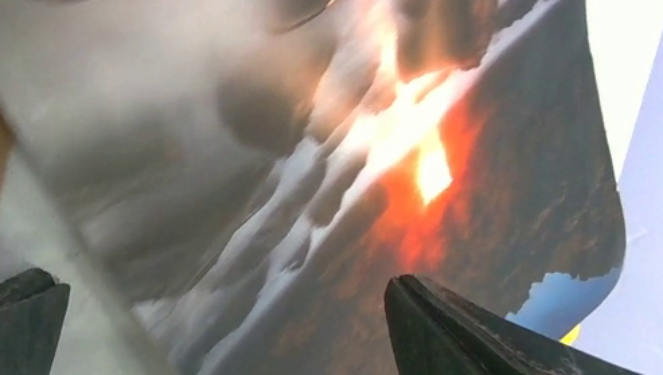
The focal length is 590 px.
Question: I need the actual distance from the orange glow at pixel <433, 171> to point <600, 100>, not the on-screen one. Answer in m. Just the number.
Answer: 0.187

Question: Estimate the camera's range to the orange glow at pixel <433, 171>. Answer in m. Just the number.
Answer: 0.273

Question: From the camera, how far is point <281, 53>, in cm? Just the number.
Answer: 18.6

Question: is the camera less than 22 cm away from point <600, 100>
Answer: no

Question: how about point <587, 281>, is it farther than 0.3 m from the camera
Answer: yes

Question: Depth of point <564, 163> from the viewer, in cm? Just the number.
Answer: 38.1

